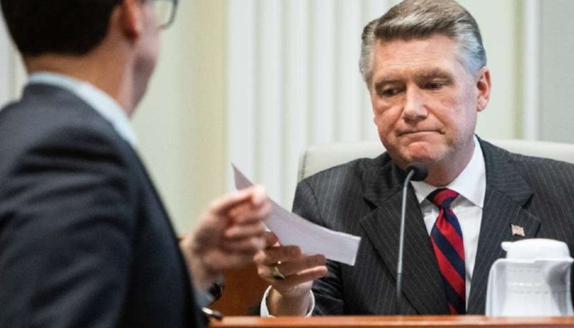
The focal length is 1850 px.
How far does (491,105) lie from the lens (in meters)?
6.44

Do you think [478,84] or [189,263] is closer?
[189,263]

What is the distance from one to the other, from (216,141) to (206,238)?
12.0 feet

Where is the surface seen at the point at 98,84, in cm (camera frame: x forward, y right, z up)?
(235, -24, 10)

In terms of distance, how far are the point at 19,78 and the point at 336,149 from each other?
1606mm

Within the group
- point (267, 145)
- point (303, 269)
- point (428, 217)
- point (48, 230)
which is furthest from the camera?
point (267, 145)

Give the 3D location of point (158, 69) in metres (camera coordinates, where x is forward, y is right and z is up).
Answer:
(6.47, -0.45, 0.33)

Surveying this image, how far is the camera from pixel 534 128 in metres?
6.32

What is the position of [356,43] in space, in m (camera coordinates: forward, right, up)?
(6.29, 0.24, 0.41)

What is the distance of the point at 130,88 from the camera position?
95.9 inches

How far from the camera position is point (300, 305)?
13.5ft

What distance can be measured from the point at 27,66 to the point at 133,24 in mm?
158

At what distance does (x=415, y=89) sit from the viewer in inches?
185

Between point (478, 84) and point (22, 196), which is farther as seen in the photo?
point (478, 84)

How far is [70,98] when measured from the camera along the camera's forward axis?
7.48 feet

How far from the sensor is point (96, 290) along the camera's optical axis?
6.67ft

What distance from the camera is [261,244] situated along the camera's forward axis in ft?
9.30

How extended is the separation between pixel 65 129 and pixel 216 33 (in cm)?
441

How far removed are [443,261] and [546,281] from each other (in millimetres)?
961

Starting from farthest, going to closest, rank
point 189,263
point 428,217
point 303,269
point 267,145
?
point 267,145, point 428,217, point 303,269, point 189,263

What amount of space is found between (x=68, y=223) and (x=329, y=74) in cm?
430

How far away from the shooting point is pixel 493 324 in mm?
3168

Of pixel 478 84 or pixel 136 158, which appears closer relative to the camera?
pixel 136 158
